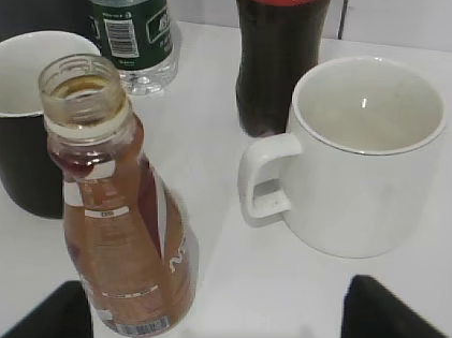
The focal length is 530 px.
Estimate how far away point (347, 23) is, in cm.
43.7
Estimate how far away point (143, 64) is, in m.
0.38
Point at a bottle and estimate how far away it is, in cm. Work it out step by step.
Location: (120, 231)
Edges: (65, 204), (164, 185)
Span in pixels = √((164 − 65)² + (204 − 185)²) = 101 px
Physical span ≈ 4.1 cm
Depth = focal length × physical span / span in pixels = 530 × 4.1 / 101 = 21.5 cm
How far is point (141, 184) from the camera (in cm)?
20.5
